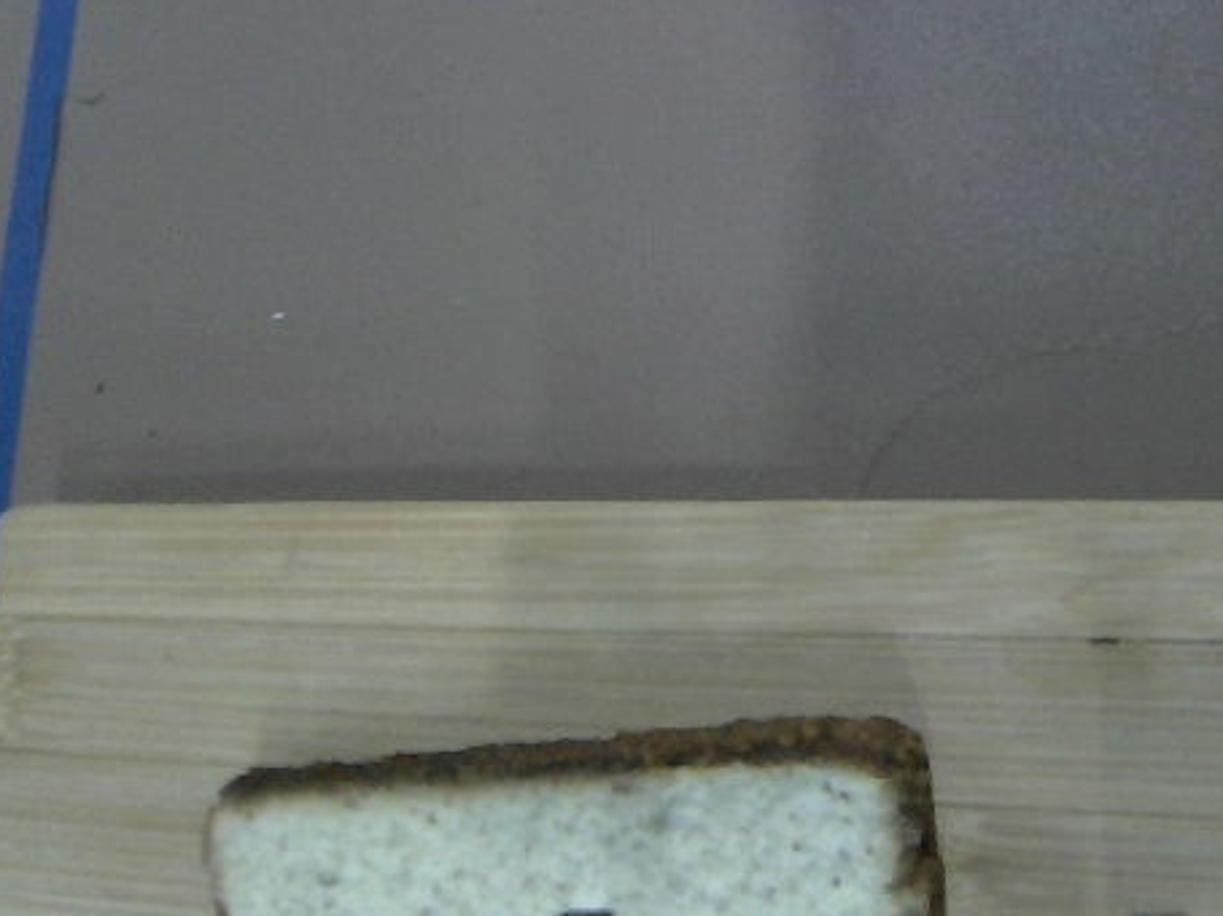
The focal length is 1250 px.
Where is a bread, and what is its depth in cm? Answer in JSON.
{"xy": [790, 828], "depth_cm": 17.0}
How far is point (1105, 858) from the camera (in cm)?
17.2
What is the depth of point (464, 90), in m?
0.240
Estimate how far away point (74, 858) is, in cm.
21.2
